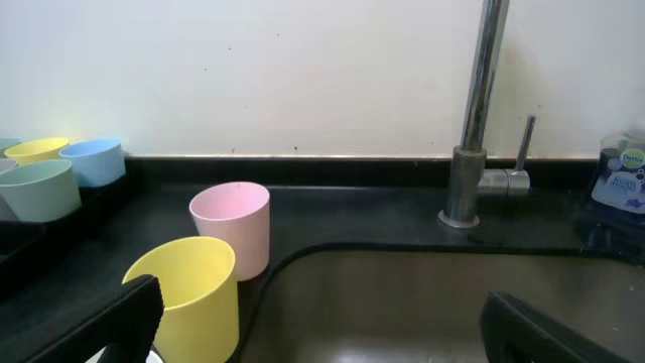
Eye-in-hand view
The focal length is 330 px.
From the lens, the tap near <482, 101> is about 32 centimetres away.
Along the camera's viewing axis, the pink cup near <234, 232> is 29 centimetres out.
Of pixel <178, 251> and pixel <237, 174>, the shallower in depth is pixel <178, 251>.
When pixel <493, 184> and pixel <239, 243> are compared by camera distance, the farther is pixel <493, 184>.
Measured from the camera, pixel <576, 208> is 37 centimetres away.
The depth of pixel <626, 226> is 34 centimetres.
